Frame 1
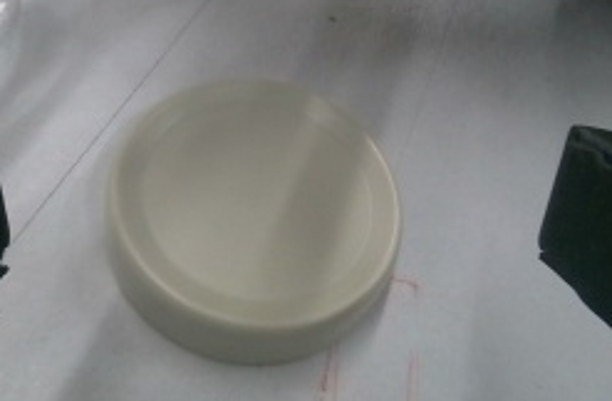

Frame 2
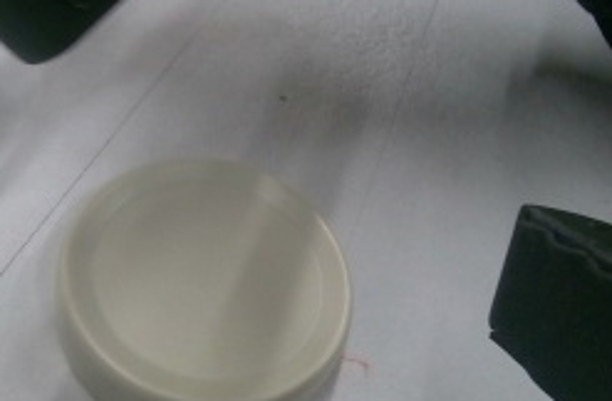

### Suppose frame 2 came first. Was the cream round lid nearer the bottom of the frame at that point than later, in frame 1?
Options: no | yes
yes

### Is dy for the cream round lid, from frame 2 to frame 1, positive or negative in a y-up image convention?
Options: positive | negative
positive

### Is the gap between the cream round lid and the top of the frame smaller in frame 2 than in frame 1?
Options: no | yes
no

